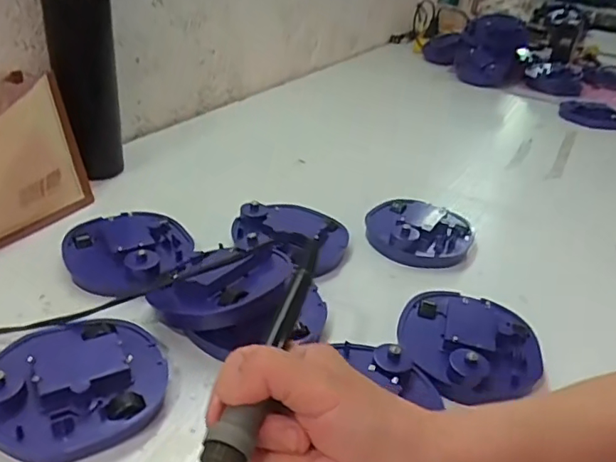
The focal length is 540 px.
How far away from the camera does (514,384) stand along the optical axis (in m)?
0.376

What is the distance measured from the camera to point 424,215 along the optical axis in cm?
55.7

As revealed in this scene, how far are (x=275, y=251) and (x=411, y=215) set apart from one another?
162 mm

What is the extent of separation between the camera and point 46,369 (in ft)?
1.095

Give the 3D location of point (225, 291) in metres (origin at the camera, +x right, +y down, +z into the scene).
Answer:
(-0.060, 0.044, 0.398)

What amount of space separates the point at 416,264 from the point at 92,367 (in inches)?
11.90

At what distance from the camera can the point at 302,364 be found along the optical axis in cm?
25.3

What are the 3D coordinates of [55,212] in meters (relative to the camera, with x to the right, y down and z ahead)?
(-0.247, -0.018, 0.531)

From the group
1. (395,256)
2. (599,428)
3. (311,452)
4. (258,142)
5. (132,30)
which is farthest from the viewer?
(258,142)

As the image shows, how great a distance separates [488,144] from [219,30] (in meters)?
0.512

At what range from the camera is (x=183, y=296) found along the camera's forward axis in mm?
389

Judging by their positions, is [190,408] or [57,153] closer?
[190,408]

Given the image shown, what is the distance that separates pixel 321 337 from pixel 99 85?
0.360 m

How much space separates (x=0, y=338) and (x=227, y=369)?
0.711 feet

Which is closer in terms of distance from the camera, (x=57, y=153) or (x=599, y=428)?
(x=599, y=428)

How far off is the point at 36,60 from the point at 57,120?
9.0 cm

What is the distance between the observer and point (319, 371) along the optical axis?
255 mm

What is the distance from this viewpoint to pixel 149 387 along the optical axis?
0.345 metres

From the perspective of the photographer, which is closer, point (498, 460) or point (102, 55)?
point (498, 460)

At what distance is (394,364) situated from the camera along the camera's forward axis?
1.198ft

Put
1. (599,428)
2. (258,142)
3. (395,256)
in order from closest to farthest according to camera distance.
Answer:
(599,428)
(395,256)
(258,142)

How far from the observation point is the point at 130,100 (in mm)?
687

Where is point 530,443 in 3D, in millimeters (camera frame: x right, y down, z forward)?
(111, 106, 271)
